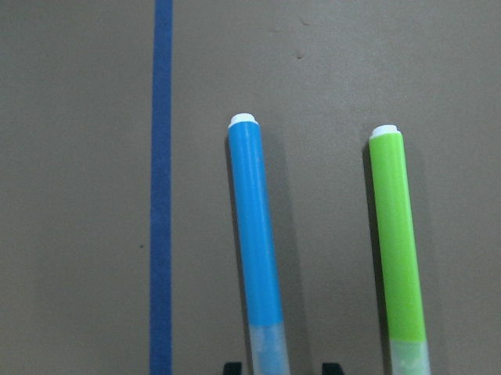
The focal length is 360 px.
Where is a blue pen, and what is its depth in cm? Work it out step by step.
Position in the image: (270, 361)
Edge pixels: (240, 246), (272, 243)
Span in pixels = √((272 - 240)² + (246 - 243)²) = 32 px
Actual span ≈ 1.4 cm
Distance = focal length × actual span / span in pixels = 360 × 1.4 / 32 = 15.7 cm
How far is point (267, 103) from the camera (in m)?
0.187
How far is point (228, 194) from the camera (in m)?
0.177
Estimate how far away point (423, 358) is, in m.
0.149
